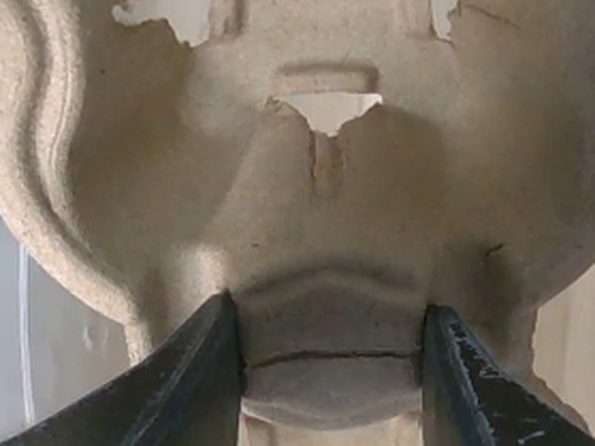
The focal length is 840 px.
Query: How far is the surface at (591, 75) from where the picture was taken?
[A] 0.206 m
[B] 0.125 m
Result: B
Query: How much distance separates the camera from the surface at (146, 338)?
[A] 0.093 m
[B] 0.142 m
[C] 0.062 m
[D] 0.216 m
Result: B
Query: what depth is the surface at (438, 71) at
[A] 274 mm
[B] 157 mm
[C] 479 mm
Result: B
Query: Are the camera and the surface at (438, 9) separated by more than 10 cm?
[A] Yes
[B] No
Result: A
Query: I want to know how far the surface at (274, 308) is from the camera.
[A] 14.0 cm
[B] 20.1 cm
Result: A
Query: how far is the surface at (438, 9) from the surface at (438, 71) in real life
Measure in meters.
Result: 0.012 m
